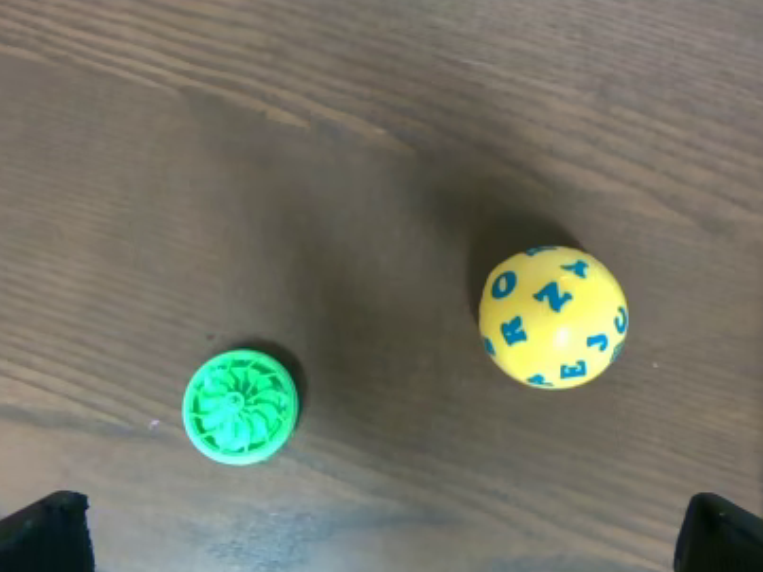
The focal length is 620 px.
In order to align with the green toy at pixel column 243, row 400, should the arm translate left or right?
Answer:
left
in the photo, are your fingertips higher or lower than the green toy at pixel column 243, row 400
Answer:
lower
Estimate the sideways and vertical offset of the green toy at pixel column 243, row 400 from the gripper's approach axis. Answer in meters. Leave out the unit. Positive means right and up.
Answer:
(-0.059, -0.086)
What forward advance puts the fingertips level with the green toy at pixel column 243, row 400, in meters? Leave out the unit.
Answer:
0.159
